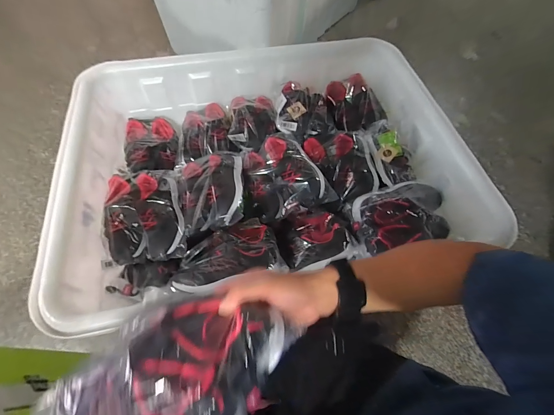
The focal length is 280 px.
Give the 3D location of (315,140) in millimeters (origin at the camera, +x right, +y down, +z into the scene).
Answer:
(110, -194, 820)

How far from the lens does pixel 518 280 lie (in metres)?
0.324

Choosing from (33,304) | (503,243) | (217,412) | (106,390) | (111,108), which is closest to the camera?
(217,412)

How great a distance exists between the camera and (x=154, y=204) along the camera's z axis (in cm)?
68.9

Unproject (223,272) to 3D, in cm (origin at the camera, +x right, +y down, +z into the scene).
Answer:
(-11.5, 13.8, 60.5)

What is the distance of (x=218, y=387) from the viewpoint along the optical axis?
253mm

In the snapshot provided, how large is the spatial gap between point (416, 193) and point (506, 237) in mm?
203

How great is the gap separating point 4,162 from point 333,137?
169.9 centimetres

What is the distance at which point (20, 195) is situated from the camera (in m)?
1.364

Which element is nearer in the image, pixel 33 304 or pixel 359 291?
pixel 359 291

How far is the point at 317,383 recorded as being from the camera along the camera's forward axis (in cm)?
47.5

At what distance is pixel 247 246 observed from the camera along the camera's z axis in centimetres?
64.8

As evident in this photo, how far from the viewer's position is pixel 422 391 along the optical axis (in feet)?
1.382

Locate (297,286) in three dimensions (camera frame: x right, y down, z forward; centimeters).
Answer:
(2.4, 9.2, 33.2)

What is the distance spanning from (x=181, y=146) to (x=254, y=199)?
1.069ft

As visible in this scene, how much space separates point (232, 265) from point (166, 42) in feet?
6.945

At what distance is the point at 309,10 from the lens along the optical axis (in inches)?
59.11

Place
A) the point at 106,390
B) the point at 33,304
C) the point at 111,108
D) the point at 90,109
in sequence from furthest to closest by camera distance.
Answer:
the point at 111,108 → the point at 90,109 → the point at 33,304 → the point at 106,390

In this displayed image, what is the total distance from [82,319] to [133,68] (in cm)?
68.7

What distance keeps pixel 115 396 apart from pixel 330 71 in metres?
0.974

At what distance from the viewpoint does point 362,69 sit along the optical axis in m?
0.950

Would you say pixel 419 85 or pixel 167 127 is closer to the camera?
pixel 419 85

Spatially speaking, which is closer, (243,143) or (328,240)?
(328,240)
